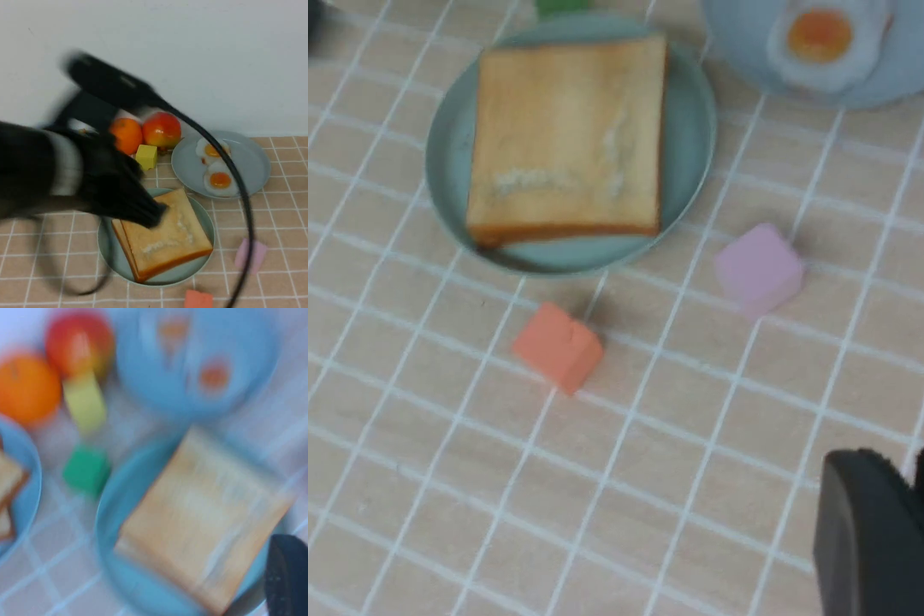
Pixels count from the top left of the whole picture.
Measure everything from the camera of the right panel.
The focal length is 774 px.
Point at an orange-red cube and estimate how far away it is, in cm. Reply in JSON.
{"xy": [558, 347], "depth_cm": 43.8}
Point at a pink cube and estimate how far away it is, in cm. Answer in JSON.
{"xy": [759, 268], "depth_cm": 43.1}
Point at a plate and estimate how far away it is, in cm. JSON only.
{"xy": [691, 129], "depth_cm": 50.3}
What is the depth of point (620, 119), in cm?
46.8
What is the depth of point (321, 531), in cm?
46.8
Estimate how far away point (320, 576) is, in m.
0.458
